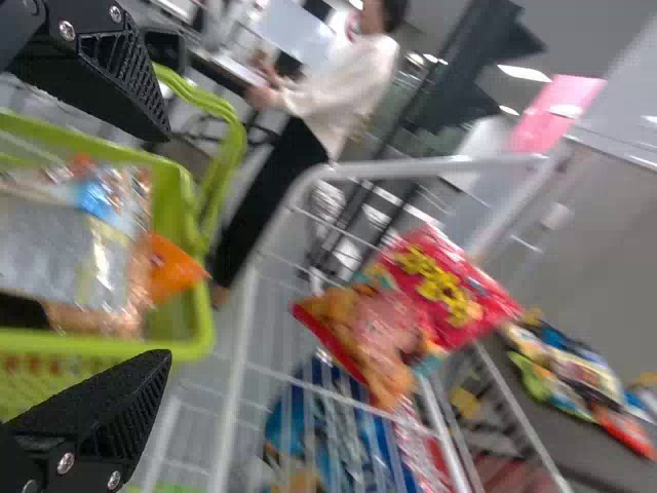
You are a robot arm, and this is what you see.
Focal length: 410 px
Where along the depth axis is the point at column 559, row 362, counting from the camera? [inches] 49 inches.
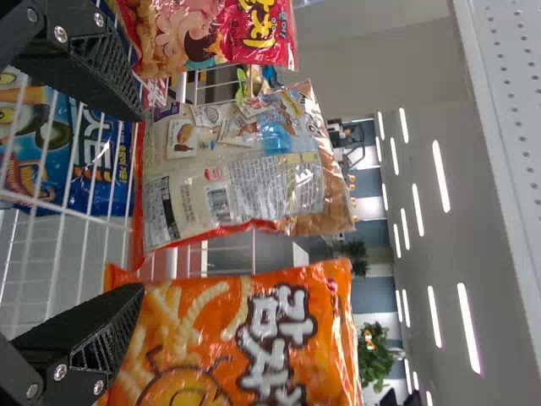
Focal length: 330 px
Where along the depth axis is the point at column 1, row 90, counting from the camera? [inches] 13 inches.
